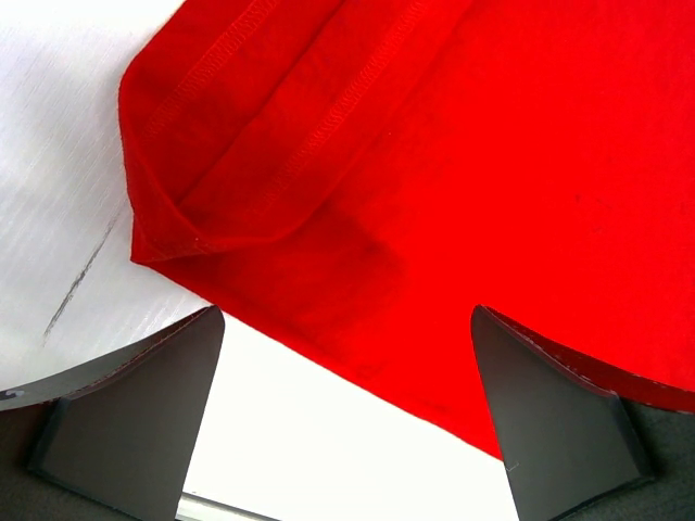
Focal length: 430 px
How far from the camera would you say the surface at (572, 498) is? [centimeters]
8.3 cm
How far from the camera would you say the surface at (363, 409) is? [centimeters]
20.6 cm
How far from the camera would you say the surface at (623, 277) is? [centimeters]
24.3 cm
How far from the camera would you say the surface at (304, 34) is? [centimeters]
15.2 cm
